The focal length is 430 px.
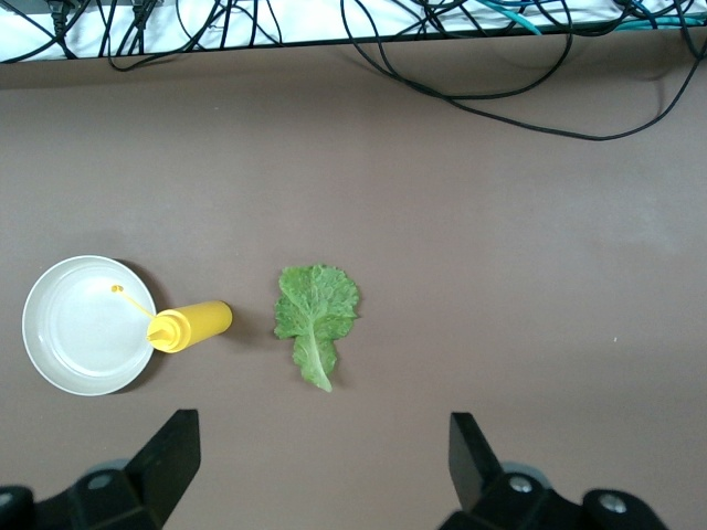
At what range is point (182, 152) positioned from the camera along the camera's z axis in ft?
2.007

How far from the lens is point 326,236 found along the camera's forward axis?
0.598 m

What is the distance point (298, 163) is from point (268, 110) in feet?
0.287

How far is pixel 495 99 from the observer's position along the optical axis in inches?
22.86

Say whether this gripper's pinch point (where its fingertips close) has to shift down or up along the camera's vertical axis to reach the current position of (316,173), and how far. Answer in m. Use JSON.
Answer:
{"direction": "up", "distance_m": 0.190}

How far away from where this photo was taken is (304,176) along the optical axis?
0.599m

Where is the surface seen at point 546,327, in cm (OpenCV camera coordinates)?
(25.7, 8.2, 57.6)

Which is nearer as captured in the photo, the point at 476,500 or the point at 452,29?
the point at 476,500

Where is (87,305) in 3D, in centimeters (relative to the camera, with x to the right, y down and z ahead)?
(-38.9, 5.6, 61.4)

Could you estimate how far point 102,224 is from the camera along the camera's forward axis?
62.0 centimetres

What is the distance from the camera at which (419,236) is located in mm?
589

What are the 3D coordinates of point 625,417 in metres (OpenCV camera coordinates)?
(0.362, 0.203, 0.569)

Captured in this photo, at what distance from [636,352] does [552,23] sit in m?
0.458

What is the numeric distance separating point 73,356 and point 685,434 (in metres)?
0.855

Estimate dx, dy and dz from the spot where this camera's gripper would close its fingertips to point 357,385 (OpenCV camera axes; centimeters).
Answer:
(1.2, 10.6, 43.1)

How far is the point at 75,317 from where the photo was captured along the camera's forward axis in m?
0.615

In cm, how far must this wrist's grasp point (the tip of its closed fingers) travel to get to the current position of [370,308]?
43.1

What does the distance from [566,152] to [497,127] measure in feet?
0.321

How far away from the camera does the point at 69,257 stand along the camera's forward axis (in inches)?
24.59

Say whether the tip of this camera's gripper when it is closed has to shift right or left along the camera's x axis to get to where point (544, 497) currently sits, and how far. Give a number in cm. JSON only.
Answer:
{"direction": "right", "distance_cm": 5.5}

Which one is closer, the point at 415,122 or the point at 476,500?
the point at 476,500

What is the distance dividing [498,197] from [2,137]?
2.391 ft

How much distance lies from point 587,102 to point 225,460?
707 millimetres

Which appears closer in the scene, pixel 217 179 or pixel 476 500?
pixel 476 500

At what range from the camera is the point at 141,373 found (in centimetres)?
61.6
